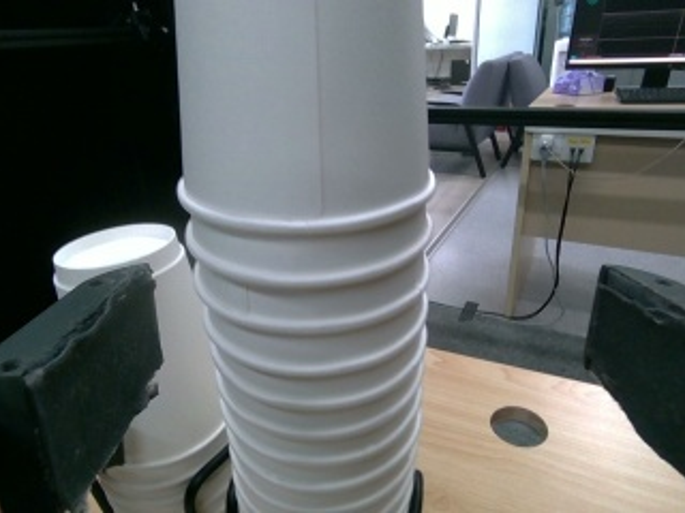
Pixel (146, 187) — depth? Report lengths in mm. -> 1389
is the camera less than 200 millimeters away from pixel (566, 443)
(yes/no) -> no
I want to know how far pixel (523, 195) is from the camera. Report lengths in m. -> 1.52
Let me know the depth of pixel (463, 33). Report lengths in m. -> 4.57
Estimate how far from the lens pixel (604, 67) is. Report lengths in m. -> 1.56
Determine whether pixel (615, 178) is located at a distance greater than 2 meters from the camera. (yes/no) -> no
